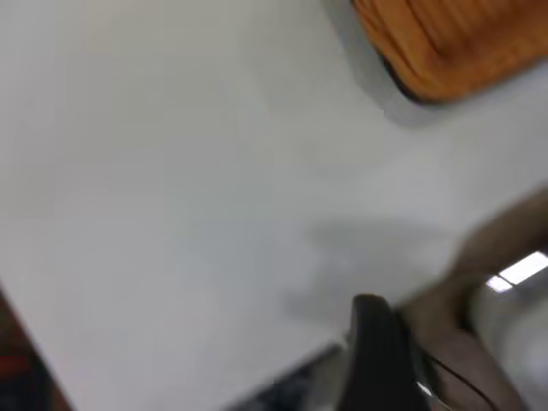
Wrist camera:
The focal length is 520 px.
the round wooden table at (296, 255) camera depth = not in frame
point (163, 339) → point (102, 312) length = 8 cm
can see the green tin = nope
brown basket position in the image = (454, 43)
